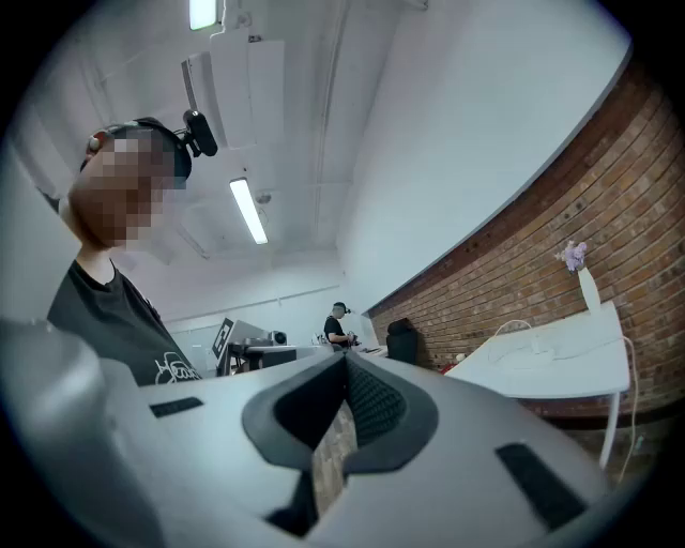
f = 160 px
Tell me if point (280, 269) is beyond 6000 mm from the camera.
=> No
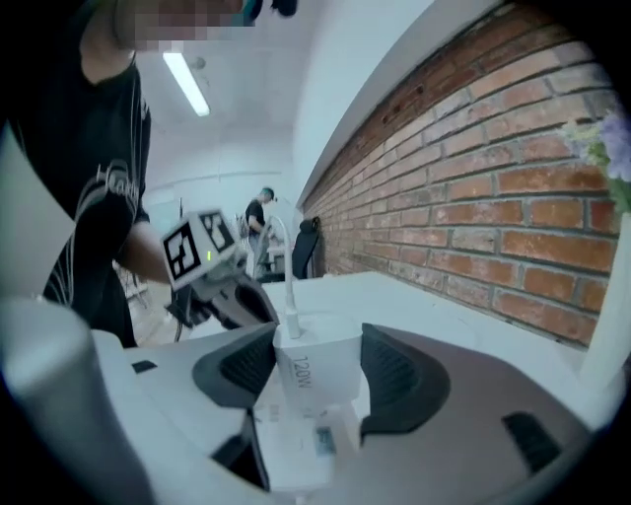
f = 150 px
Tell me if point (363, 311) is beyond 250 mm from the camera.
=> Yes
